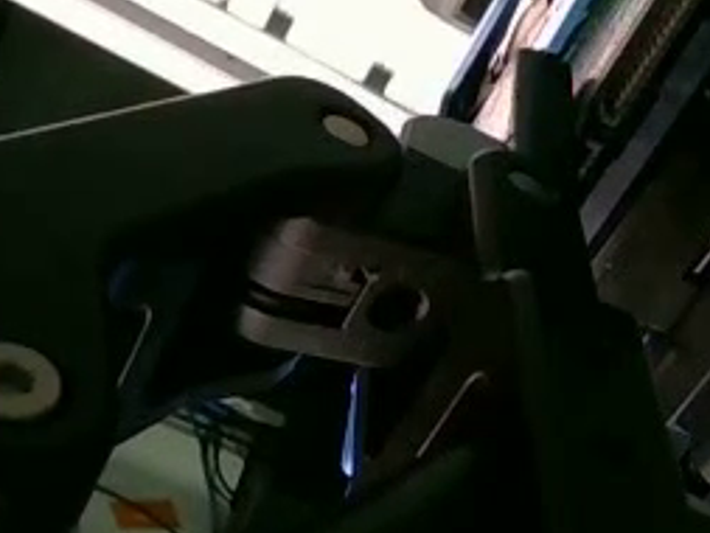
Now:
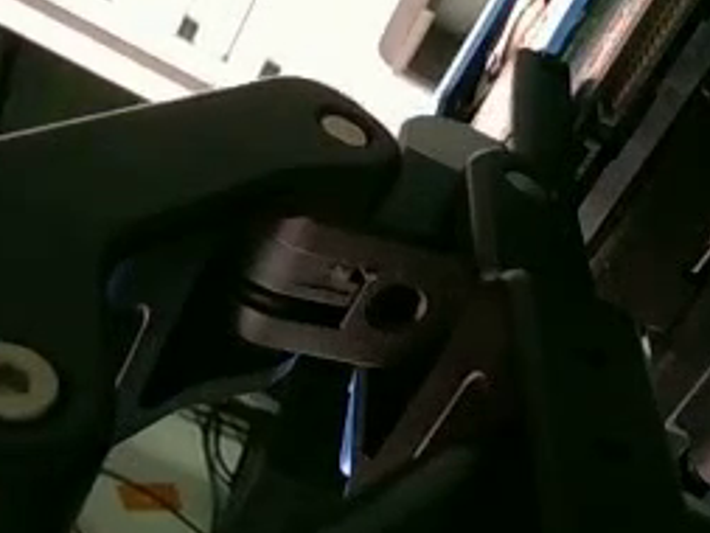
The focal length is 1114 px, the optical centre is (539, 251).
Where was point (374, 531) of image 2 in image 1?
on the gripper
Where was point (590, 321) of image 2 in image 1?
on the gripper
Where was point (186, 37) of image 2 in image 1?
out of view
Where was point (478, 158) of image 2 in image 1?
on the gripper
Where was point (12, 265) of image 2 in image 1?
on the gripper
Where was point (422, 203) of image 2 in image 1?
on the gripper
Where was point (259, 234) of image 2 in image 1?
on the gripper
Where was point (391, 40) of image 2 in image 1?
out of view
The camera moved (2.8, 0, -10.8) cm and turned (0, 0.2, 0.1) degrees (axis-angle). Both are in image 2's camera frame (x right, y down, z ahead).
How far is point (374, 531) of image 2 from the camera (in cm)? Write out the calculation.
Match in image 1: it moves with the camera, so can't triangulate
Depth ≈ 7.7 cm
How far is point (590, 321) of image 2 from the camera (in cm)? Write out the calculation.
Match in image 1: it moves with the camera, so can't triangulate
Depth ≈ 10.0 cm
